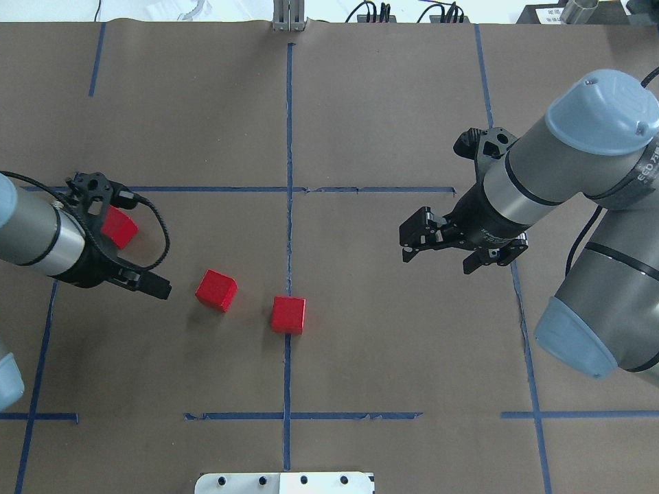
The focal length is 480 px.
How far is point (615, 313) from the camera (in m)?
0.421
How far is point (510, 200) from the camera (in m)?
0.482
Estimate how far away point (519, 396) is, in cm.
76.7
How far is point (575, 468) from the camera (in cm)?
73.4
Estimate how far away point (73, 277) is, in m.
0.568
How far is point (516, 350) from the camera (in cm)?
79.4
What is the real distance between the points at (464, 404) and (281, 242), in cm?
40.4
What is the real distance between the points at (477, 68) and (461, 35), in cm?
9.0
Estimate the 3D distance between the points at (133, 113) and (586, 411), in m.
0.966
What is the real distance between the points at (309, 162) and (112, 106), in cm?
41.0
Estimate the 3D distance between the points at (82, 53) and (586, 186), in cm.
98.0
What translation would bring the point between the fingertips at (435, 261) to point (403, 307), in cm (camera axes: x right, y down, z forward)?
-1.1, 8.3, 15.2
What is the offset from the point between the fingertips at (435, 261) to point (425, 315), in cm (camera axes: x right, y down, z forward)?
2.6, 9.7, 14.9
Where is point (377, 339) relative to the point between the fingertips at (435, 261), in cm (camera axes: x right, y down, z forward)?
-5.9, 13.3, 13.0
